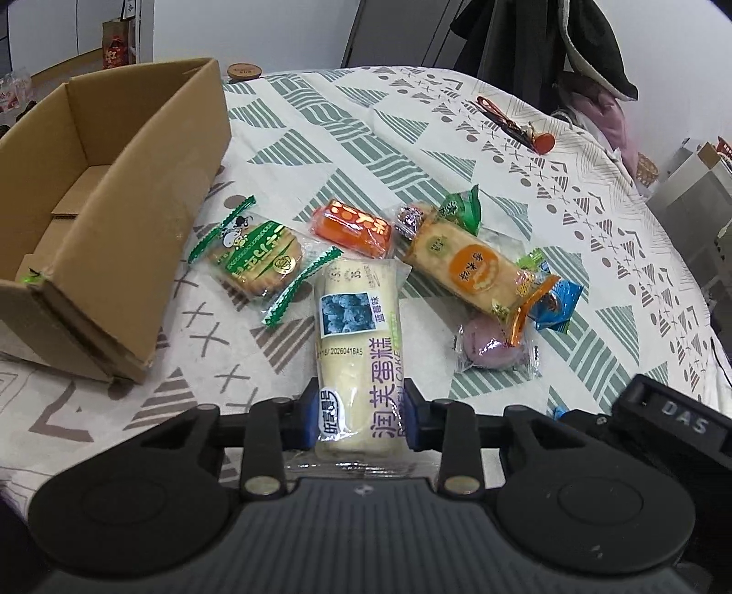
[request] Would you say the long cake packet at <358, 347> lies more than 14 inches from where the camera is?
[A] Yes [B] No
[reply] [B] No
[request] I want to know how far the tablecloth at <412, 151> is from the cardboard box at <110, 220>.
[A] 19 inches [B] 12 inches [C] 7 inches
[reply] [B] 12 inches
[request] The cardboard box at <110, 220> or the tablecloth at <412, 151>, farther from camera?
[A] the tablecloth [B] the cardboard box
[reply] [A] the tablecloth
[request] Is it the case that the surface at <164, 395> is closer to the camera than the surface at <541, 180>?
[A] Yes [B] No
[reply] [A] Yes
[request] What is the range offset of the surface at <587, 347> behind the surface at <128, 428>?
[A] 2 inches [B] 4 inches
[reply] [B] 4 inches
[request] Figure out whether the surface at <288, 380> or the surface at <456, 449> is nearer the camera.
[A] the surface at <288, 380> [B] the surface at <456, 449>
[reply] [B] the surface at <456, 449>
